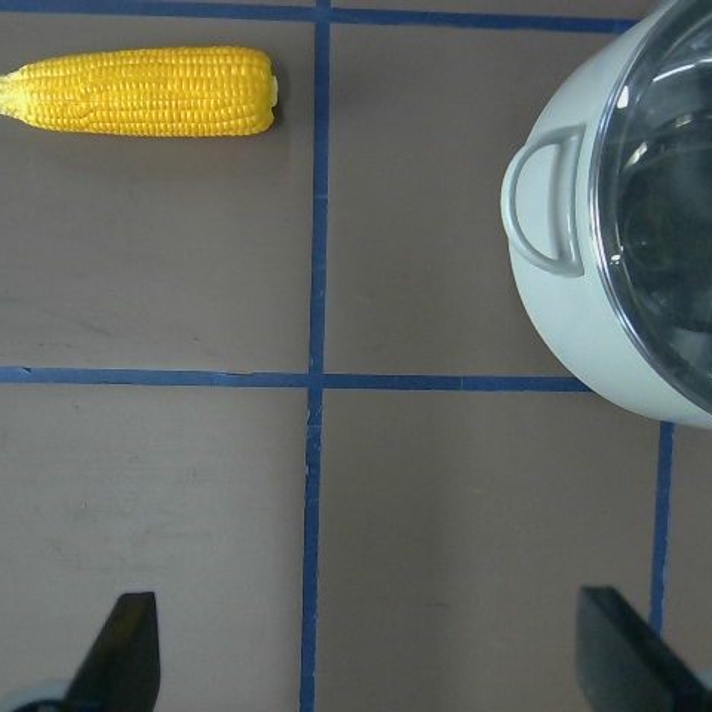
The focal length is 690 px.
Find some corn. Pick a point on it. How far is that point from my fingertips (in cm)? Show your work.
Where the fingertips would meet: at (361, 604), depth ≈ 16.0 cm
Corn: at (171, 89), depth ≈ 40.1 cm
Forward = object depth - fingertip depth = 40.1 - 16.0 = 24.1 cm
Right of the fingertips ≈ -9.3 cm
Down from the fingertips ≈ -21.3 cm
Straight-line distance = √(forward² + right² + down²) = √(24.1² + (-9.3)² + (-21.3)²) = 33.5 cm
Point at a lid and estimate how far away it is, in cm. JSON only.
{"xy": [684, 171], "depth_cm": 40.5}
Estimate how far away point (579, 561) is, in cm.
46.8
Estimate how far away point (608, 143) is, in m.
0.321
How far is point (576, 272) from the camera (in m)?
0.336
